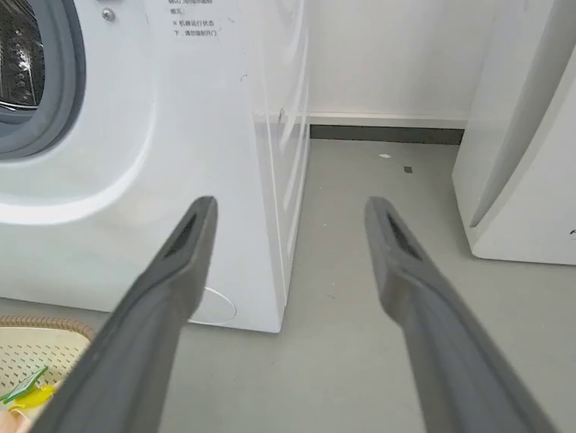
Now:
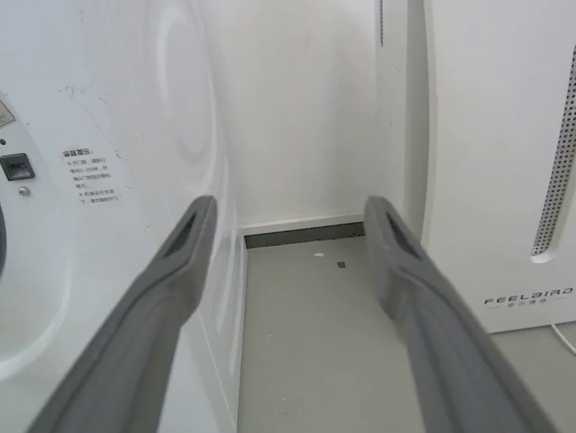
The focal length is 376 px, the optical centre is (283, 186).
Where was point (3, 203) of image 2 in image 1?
[84, 27]
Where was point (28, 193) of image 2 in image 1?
[113, 17]
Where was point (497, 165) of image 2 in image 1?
out of view
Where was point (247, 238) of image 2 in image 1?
[313, 128]
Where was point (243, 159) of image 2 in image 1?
[324, 37]
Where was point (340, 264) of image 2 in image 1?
[406, 169]
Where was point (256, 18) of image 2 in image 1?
out of view
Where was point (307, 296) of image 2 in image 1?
[368, 194]
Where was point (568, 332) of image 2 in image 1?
out of view
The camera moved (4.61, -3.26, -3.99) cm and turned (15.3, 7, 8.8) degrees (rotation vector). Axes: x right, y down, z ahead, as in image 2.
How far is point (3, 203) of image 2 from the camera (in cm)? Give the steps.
In image 1: (84, 27)
Lens distortion: small
Without the rotation = (84, 27) rotated by (-15.3, -7, -8.8) degrees = (21, 163)
Shift in y = 163 - 203 = -40 px
Pixels from centre = 163 - 186 = -23 px
Depth = (focal length * move down - pixels from centre * move ahead) / shift = (376 * (-3.26) - (-23) * (-3.99)) / (-40) = (-1225.76 - 91.77) / (-40) = -1317.53 / (-40) = 32.9 cm
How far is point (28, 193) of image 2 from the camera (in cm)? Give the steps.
In image 1: (113, 17)
Lens distortion: small
Without the rotation = (113, 17) rotated by (-15.3, -7, -8.8) degrees = (52, 150)
Shift in y = 150 - 193 = -43 px
Pixels from centre = 150 - 186 = -36 px
Depth = (focal length * move down - pixels from centre * move ahead) / shift = (376 * (-3.26) - (-36) * (-3.99)) / (-43) = (-1225.76 - 143.64) / (-43) = -1369.4 / (-43) = 31.8 cm
